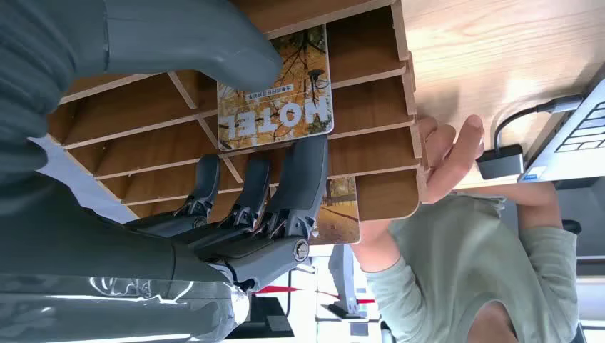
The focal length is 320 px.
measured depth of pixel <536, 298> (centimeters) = 56
